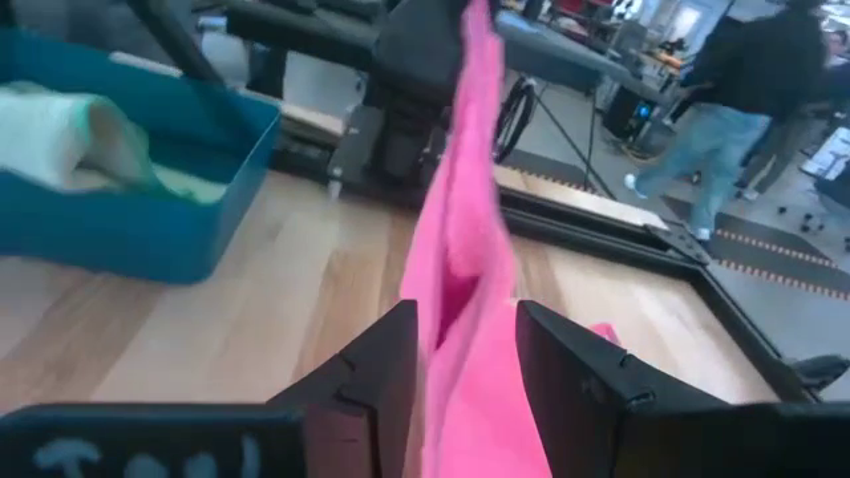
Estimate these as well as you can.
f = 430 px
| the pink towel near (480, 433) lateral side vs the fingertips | right |
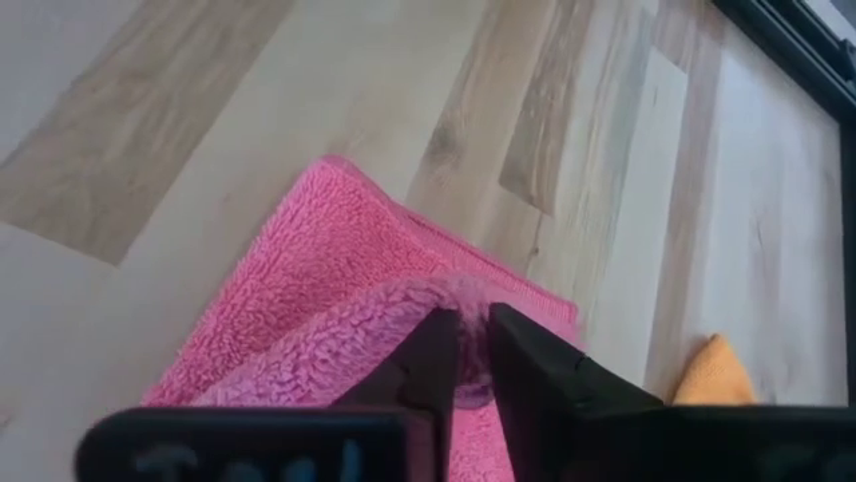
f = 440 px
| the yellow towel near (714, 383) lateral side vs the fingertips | right |
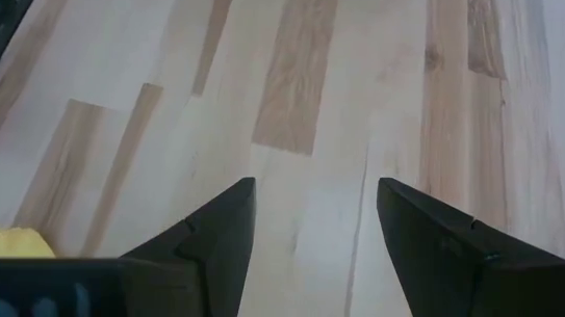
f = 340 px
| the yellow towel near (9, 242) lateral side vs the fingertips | left |
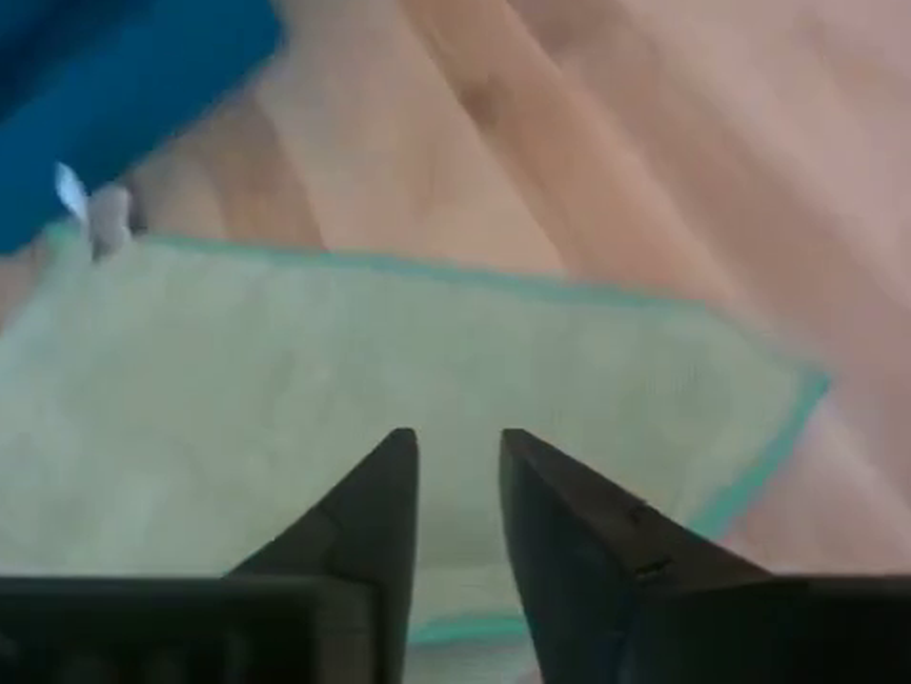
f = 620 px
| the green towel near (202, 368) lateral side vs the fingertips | left |
